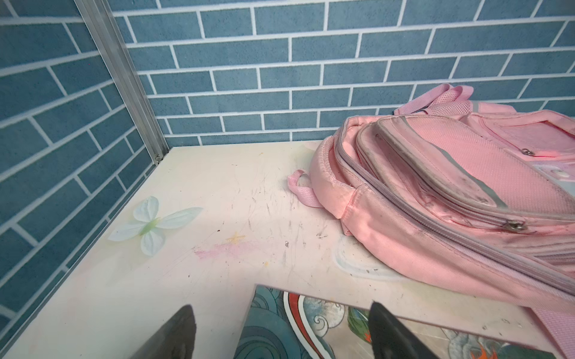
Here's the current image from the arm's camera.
Suppose the picture is rotated 270 degrees clockwise. Is the bag near (446, 183) then in the top or bottom half?
a: bottom b: top
b
If I poke the bag near (446, 183) on its right side, will it slide toward the centre of the photo?
a: yes b: no
a
